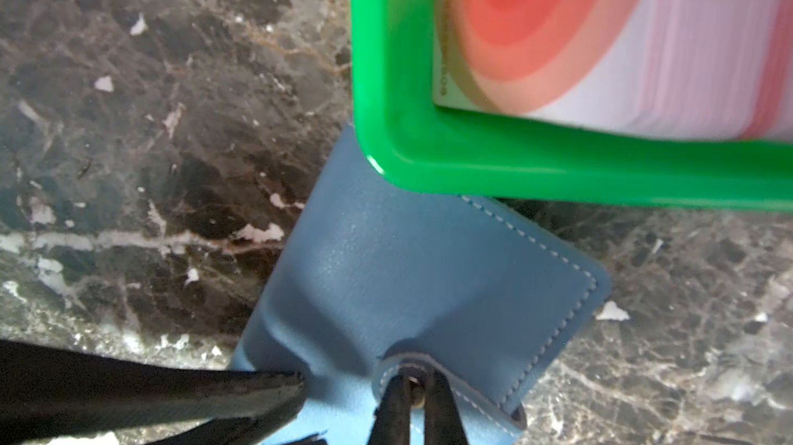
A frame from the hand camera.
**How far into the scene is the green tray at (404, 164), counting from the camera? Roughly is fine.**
6 cm

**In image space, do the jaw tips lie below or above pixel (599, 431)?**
above

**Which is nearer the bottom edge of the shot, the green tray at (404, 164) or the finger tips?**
the finger tips

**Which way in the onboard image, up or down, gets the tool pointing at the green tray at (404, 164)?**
up

